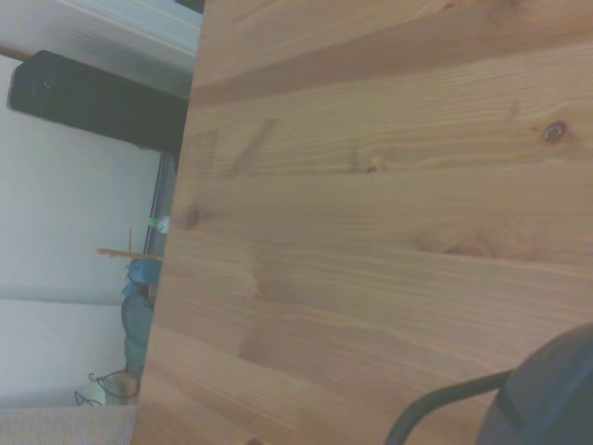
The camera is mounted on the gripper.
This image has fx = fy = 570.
[INFO] distance from camera to point (327, 264) (centimetres): 38
[INFO] farther of point (124, 306) and point (448, 126): point (124, 306)
[INFO] range offset point (86, 373) behind point (233, 178) (centimetres): 235
[INFO] straight-line distance point (60, 354) to point (30, 197) (centimetres): 78
